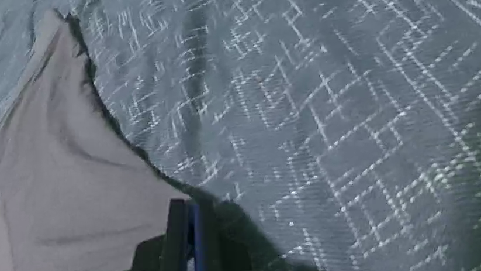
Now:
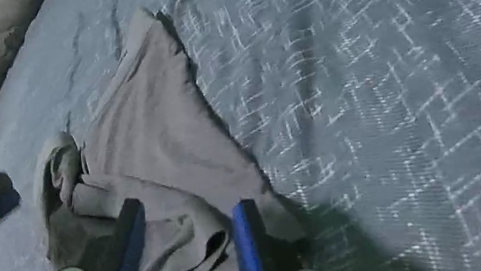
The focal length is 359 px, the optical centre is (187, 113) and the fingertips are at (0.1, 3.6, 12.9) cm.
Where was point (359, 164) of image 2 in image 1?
[242, 162]
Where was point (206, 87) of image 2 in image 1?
[102, 87]
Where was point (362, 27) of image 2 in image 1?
[253, 22]
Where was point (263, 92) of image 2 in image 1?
[155, 92]
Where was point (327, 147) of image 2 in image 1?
[212, 145]
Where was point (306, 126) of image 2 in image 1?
[193, 124]
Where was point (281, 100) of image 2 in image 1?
[171, 99]
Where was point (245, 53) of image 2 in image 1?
[140, 53]
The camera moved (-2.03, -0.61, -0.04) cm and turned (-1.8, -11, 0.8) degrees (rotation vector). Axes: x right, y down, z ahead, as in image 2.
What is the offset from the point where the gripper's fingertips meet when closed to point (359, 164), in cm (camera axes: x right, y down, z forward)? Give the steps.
In image 1: (242, 162)
Lens distortion: too large to triangulate
Estimated depth ≈ 11.8 cm
Right of the camera ≈ 6.2 cm
Down from the camera ≈ 1.8 cm
From the fingertips = (right, down, depth) - fingertips = (6.2, 1.8, 11.8) - (0.1, 3.6, 12.9) = (6.1, -1.8, -1.1) cm
Would closing now pinch that exact spot? no
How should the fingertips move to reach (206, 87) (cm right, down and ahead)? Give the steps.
In image 1: (102, 87)
Lens distortion: small
With the camera's turn undone = (102, 87) rotated by (1.8, 11, -0.8) degrees = (172, 77)
Disparity in x = 172 - 206 = -34 px
Pixels from centre = 172 - 187 = -15 px
Depth = (focal length × move right - pixels from centre × move ahead) / disparity = (359 × (-2.03) - (-15) × (-0.04)) / (-34) = (-728.77 - 0.6) / (-34) = -729.37 / (-34) = 21.5 cm
Right of the camera = (x - centre x) × depth / focal length = (206 - 187) × 21.5 / 359 = 1.1 cm
Down from the camera = (y - centre y) × depth / focal length = (87 - 113) × 21.5 / 359 = -1.6 cm
From the fingertips = (right, down, depth) - fingertips = (1.1, -1.6, 21.5) - (0.1, 3.6, 12.9) = (1.0, -5.2, 8.6) cm
Would closing now pinch that exact spot? no
